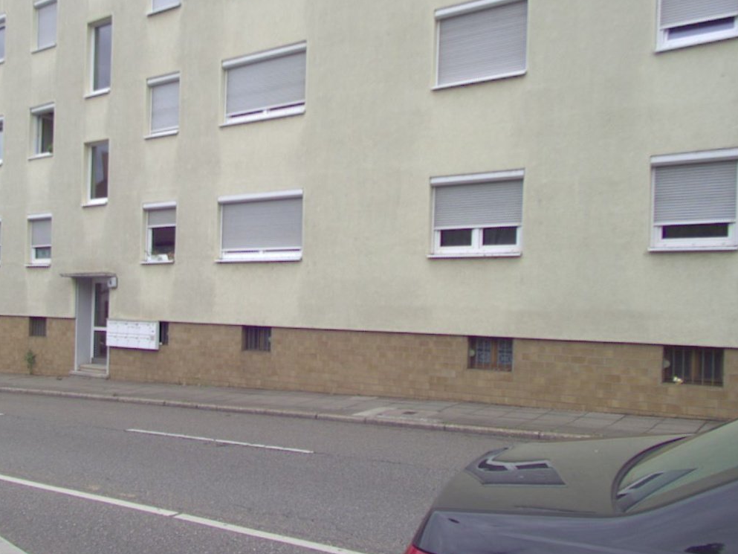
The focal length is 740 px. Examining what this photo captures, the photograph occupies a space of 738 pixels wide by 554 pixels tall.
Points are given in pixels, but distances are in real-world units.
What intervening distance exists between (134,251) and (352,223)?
596 cm

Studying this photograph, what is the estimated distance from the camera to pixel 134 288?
17.1 metres

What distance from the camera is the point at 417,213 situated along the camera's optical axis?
1376 centimetres

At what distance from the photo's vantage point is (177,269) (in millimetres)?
16440

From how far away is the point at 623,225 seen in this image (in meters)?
12.2

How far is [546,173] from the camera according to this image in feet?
41.9

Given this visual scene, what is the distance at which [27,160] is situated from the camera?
1931 cm

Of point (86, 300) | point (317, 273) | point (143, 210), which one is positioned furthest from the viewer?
point (86, 300)

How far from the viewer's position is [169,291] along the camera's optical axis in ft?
54.3

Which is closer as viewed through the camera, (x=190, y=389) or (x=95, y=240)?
(x=190, y=389)

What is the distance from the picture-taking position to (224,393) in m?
14.9

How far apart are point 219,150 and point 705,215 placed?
9165 mm

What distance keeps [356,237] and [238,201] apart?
119 inches

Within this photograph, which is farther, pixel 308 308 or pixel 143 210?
pixel 143 210

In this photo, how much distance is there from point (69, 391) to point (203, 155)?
5988 mm

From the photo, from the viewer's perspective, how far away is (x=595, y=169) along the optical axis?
40.8 feet

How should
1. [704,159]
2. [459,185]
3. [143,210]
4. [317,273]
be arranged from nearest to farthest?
1. [704,159]
2. [459,185]
3. [317,273]
4. [143,210]

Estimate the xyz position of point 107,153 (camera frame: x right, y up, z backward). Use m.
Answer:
(-6.43, 3.01, -17.67)

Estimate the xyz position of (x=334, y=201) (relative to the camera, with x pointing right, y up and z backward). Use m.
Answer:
(-0.70, 1.42, -14.57)

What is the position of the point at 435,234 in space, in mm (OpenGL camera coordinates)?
(1143, 723, -13750)

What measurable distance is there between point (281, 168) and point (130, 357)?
5.88 metres

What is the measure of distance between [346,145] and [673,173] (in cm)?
550

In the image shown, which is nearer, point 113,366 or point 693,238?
point 693,238
